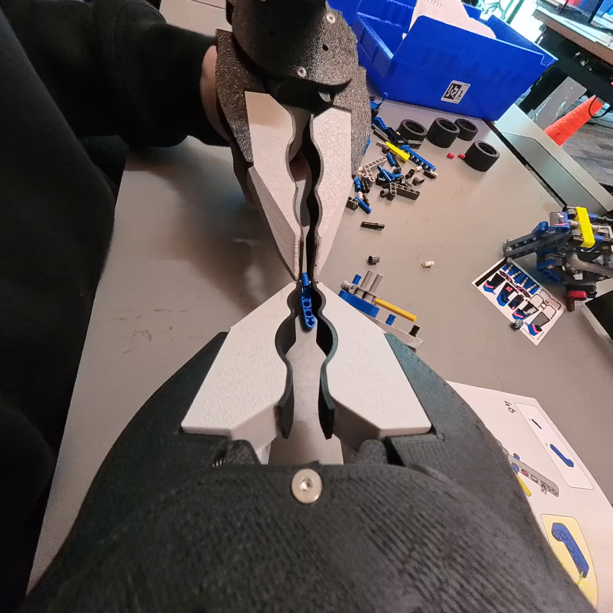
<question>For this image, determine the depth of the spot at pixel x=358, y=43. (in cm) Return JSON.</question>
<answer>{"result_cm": 48.2}</answer>
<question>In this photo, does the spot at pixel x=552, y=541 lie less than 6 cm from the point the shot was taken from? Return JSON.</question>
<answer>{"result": false}</answer>
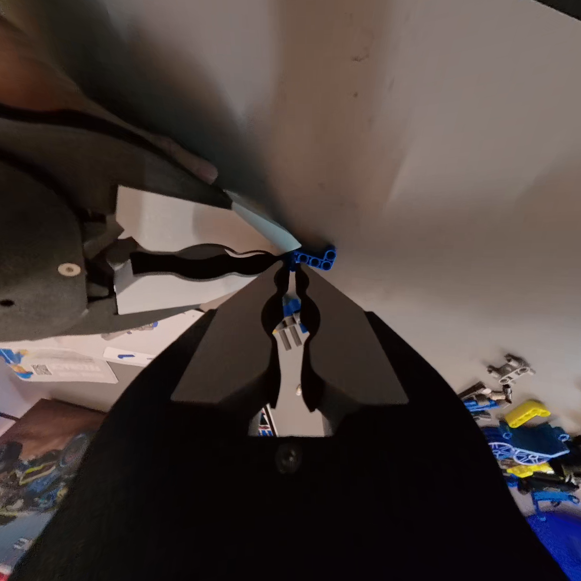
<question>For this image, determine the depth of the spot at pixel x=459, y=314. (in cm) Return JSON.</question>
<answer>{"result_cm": 17.5}</answer>
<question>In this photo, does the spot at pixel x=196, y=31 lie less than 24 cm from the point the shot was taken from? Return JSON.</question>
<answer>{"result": true}</answer>
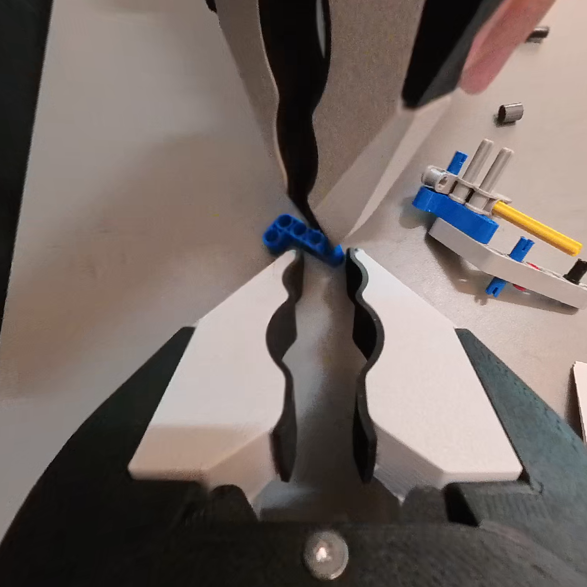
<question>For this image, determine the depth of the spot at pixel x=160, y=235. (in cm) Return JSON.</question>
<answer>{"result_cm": 16.5}</answer>
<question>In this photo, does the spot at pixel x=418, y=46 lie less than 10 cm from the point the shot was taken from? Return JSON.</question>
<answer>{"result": true}</answer>
